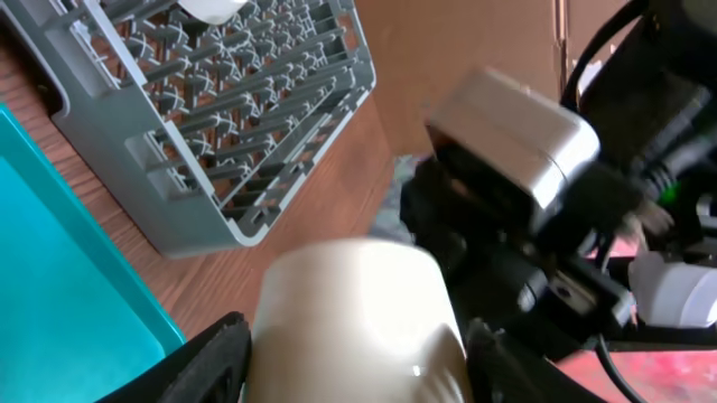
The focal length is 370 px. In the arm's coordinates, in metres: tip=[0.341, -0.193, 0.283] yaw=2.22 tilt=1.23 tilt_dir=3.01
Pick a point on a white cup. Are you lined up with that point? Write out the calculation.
White cup: at (359, 297)
Spot straight below the gripper: (356, 331)
Offset right in the picture ~ -0.009 m
Offset up in the picture ~ 0.008 m
Picture right, in the arm's axes = (cos(yaw), sin(yaw)) = (cos(2.22), sin(2.22)) = (-0.605, 0.797)
Picture up, in the arm's axes = (-sin(yaw), cos(yaw)) = (-0.797, -0.605)
Move = offset right * picture right + offset up * picture up = -0.009 * (-0.605, 0.797) + 0.008 * (-0.797, -0.605) = (-0.001, -0.012) m
Target = tip + move = (0.341, -0.193) + (-0.001, -0.012) = (0.340, -0.205) m
Length of the move = sqrt((-0.001)**2 + (-0.012)**2) = 0.012 m
Lined up (within 0.02 m)? 0.012 < 0.02, so yes
